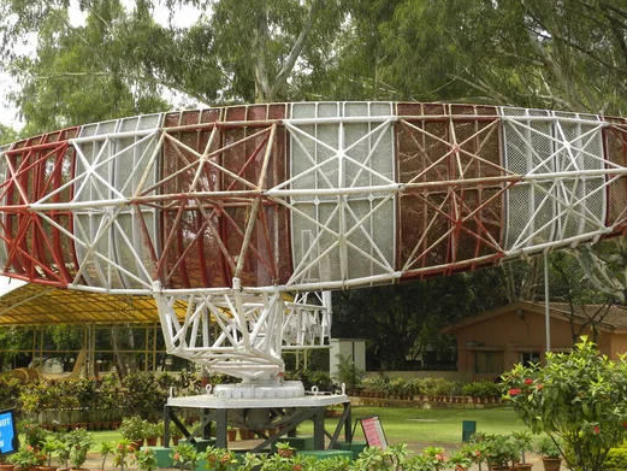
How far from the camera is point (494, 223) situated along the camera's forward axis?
22176 millimetres

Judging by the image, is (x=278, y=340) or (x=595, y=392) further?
(x=278, y=340)

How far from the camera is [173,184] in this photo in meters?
22.5

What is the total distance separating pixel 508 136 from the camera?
72.6 ft

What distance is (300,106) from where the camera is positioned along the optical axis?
22.0 metres

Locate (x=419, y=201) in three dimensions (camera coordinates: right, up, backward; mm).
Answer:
(2287, 728, -21615)

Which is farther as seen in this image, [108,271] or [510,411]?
[510,411]

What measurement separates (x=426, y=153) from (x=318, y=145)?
7.73ft

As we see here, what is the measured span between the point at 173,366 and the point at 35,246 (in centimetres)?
4792

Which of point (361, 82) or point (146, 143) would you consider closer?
point (146, 143)

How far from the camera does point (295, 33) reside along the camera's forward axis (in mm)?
42197

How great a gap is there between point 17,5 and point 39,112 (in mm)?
4893

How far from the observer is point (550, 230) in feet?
73.9

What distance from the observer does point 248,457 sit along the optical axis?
19068 mm

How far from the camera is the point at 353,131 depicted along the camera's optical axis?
71.1 ft

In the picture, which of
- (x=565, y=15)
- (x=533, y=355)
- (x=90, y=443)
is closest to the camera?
(x=90, y=443)

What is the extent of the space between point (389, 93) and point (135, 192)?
21.2 m

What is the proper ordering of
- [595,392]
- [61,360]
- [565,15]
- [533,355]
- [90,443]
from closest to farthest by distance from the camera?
[595,392]
[90,443]
[565,15]
[533,355]
[61,360]

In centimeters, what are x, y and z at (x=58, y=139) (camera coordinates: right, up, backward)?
(-632, 238, -2464)

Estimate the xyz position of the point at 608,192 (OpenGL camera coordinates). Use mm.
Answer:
(6717, 988, -22873)

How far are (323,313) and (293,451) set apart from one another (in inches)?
603

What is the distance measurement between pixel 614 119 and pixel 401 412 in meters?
21.6

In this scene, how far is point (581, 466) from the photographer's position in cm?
1719
